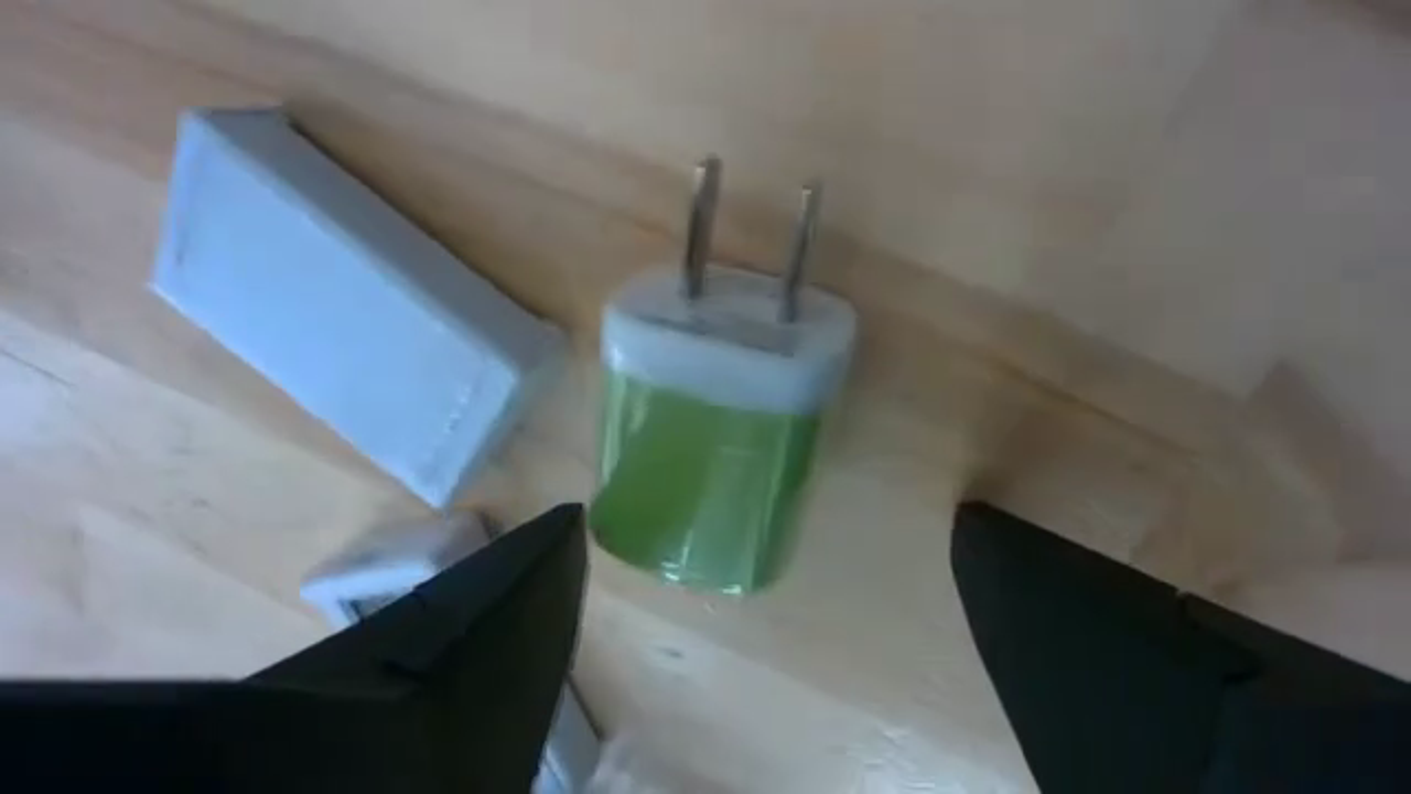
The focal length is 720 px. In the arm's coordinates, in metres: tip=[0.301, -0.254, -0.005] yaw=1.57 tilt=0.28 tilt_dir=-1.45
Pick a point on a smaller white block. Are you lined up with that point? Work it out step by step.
Smaller white block: at (397, 567)
Going straight down, the gripper lands at: (777, 528)
Gap right in the image: about -0.066 m
Gap up in the image: about -0.015 m
Image right, in the arm's axes = (cos(yaw), sin(yaw)) = (cos(1.57), sin(1.57)) = (0.001, 1.000)
Image up, in the arm's axes = (-sin(yaw), cos(yaw)) = (-1.000, 0.001)
Move = gap right * image right + gap up * image up = -0.066 * (0.001, 1.000) + (-0.015) * (-1.000, 0.001) = (0.015, -0.066) m
New position = tip + move = (0.301, -0.254) + (0.015, -0.066) = (0.316, -0.320) m
Length of the move = sqrt(0.015^2 + (-0.066)^2) = 0.068 m
Lined up (within 0.02 m)? 0.068 >= 0.02, so no
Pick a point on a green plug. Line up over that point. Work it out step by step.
Green plug: at (724, 437)
Going straight down, the gripper lands at: (777, 528)
Gap right in the image: about -0.003 m
Gap up in the image: about 0.023 m
Image right, in the arm's axes = (cos(yaw), sin(yaw)) = (cos(1.57), sin(1.57)) = (0.001, 1.000)
Image up, in the arm's axes = (-sin(yaw), cos(yaw)) = (-1.000, 0.001)
Move = gap right * image right + gap up * image up = -0.003 * (0.001, 1.000) + 0.023 * (-1.000, 0.001) = (-0.023, -0.003) m
New position = tip + move = (0.301, -0.254) + (-0.023, -0.003) = (0.278, -0.257) m
Length of the move = sqrt((-0.023)^2 + (-0.003)^2) = 0.023 m
Lined up to begin with (within 0.02 m)? 0.023 >= 0.02, so no
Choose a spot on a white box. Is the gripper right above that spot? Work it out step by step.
White box: at (342, 298)
Going straight down, the gripper lands at: (777, 528)
Gap right in the image: about -0.061 m
Gap up in the image: about 0.035 m
Image right, in the arm's axes = (cos(yaw), sin(yaw)) = (cos(1.57), sin(1.57)) = (0.001, 1.000)
Image up, in the arm's axes = (-sin(yaw), cos(yaw)) = (-1.000, 0.001)
Move = gap right * image right + gap up * image up = -0.061 * (0.001, 1.000) + 0.035 * (-1.000, 0.001) = (-0.035, -0.061) m
New position = tip + move = (0.301, -0.254) + (-0.035, -0.061) = (0.266, -0.315) m
Length of the move = sqrt((-0.035)^2 + (-0.061)^2) = 0.070 m
Lined up (within 0.02 m)? 0.070 >= 0.02, so no
